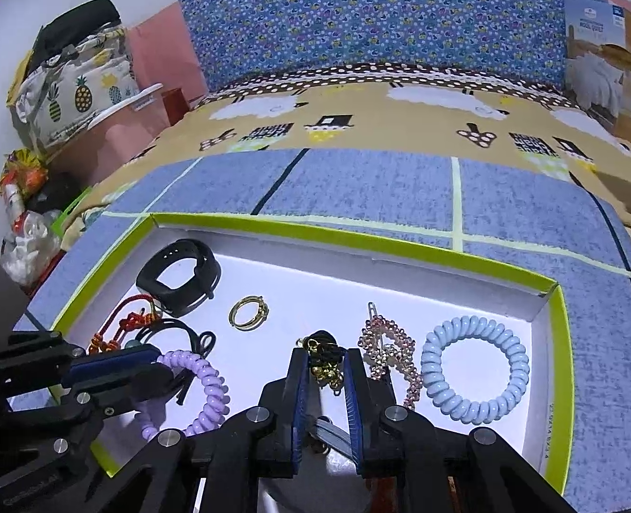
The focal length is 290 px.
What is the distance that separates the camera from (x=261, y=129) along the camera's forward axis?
612mm

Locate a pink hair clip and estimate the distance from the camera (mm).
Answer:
(386, 351), 127 mm

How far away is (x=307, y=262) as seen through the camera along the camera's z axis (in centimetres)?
16.8

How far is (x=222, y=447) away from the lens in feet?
0.20

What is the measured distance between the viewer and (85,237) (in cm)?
28.9

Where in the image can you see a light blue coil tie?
(475, 370)

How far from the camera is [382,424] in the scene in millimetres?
70

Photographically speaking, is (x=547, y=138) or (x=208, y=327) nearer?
(x=208, y=327)

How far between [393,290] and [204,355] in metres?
0.11

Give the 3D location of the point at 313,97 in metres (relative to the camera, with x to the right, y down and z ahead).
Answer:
(-0.009, -0.476, 0.775)

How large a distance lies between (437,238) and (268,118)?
2.078ft

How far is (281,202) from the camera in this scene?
0.24m

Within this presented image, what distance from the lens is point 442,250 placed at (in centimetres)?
12.8

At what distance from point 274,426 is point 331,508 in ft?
0.17

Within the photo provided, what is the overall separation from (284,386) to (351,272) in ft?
0.27

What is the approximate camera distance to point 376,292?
154 millimetres

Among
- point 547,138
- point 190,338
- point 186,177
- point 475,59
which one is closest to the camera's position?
point 190,338

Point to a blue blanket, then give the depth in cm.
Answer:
(373,186), 23.1 cm

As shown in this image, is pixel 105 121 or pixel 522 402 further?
pixel 105 121

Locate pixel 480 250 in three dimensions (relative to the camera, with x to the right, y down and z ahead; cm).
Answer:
(10.6, -0.6, 16.6)
